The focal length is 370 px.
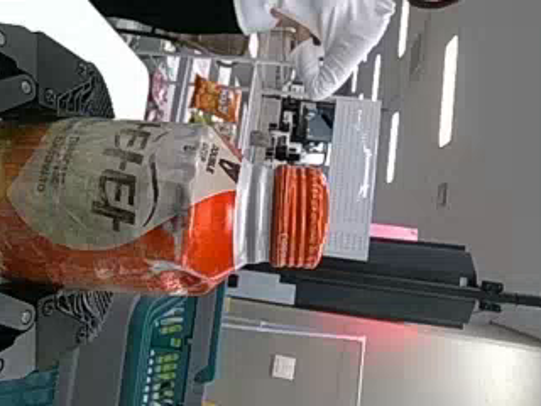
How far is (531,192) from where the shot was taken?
268.2cm

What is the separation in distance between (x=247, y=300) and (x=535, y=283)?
1.883m

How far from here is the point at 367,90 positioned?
7.665 m

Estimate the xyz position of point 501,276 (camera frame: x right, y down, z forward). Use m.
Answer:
(1.742, 0.558, 2.864)

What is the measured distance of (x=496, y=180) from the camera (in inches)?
124.48

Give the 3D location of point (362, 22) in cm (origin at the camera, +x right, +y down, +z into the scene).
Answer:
(28.9, -56.9, 116.7)

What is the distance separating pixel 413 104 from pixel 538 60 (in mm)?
3075

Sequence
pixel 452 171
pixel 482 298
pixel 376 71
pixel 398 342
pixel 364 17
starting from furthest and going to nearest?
pixel 376 71
pixel 452 171
pixel 398 342
pixel 482 298
pixel 364 17

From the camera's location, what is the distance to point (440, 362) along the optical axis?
83.82 inches

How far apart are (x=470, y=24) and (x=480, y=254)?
264.2cm

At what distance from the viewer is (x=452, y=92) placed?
14.137 feet

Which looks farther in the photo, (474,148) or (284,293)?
(474,148)

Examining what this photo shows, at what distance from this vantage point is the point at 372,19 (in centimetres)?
116.6

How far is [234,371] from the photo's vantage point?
220.3 centimetres

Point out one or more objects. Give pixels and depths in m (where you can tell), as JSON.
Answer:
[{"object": "basket", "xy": [166, 351], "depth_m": 0.531}, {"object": "orange-capped bottle", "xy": [100, 198]}]

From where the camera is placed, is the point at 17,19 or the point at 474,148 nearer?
the point at 17,19

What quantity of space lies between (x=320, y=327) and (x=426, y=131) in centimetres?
380.6

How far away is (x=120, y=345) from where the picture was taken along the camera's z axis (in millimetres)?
247
